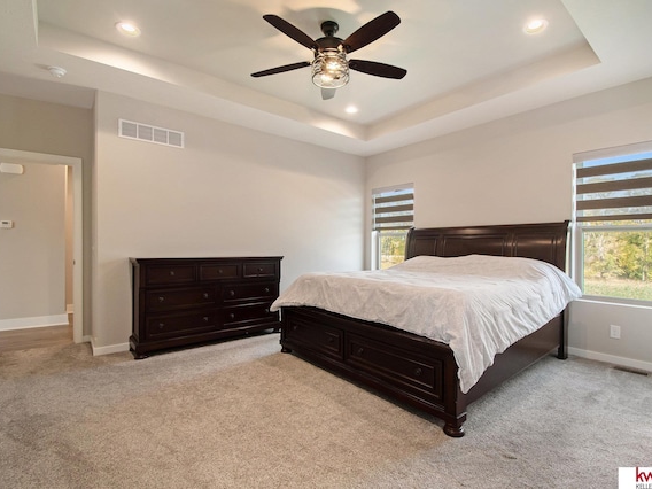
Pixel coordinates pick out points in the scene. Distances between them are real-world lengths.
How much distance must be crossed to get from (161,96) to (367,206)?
3.55 metres

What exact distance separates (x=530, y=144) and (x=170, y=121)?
14.0 ft

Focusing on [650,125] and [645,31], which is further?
[650,125]

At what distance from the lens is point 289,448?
6.25 feet

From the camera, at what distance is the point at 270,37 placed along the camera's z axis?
2.92 meters

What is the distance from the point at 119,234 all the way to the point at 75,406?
182cm

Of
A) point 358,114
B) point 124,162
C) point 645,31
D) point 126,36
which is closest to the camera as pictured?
point 645,31

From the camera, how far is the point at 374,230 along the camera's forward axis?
5.93m

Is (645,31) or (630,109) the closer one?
(645,31)

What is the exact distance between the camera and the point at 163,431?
2085mm

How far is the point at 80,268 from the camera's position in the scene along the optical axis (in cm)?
405

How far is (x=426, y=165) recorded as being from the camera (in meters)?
4.99

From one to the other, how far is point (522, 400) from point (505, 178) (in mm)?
2673

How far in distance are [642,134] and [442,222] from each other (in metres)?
2.25

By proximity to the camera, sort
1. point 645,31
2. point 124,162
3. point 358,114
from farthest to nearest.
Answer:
1. point 358,114
2. point 124,162
3. point 645,31

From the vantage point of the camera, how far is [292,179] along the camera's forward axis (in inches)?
198

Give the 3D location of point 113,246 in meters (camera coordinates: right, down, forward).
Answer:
(-2.27, 0.02, 3.60)

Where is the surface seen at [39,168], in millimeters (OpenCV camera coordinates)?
(-4169, -1114, 4938)

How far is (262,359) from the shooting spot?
132 inches

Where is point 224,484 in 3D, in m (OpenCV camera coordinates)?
(-0.49, 1.16, 1.62)

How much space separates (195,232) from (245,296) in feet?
3.30

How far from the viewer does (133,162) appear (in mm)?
3712

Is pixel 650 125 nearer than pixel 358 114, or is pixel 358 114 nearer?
pixel 650 125
